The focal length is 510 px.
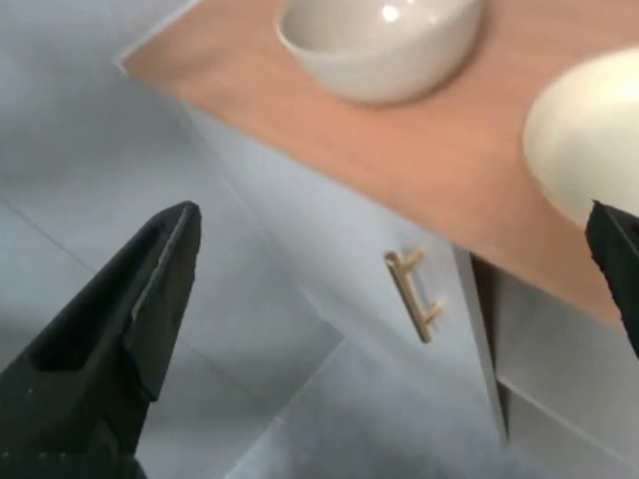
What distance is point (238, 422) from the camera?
105.1cm

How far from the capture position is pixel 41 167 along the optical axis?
0.626 meters

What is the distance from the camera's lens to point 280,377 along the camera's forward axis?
3.491 feet

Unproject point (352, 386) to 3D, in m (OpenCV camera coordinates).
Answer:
(0.068, 0.302, 1.051)

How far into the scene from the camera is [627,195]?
0.270m

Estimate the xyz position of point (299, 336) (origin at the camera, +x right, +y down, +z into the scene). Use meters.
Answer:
(-0.039, 0.196, 1.040)

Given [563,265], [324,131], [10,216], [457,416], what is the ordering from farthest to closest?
1. [457,416]
2. [10,216]
3. [324,131]
4. [563,265]

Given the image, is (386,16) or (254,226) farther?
(254,226)

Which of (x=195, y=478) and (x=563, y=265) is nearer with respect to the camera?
(x=563, y=265)

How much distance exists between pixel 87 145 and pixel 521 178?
1.747 feet

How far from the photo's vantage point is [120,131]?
2.154 feet

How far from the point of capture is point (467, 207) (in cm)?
31.6

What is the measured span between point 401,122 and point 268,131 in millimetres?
121

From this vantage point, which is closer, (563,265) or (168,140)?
(563,265)

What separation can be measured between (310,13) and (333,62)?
0.116 m

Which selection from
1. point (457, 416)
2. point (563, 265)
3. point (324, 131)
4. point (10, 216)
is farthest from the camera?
point (457, 416)

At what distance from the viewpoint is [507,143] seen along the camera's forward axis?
32.6 centimetres

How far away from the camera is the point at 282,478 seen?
1.018 m

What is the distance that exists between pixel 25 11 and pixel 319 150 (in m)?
0.375

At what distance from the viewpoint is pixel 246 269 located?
2.952 ft

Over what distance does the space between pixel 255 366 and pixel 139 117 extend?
21.29 inches

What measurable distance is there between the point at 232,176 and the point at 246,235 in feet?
0.410

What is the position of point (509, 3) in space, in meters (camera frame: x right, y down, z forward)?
(0.152, -0.189, 0.394)
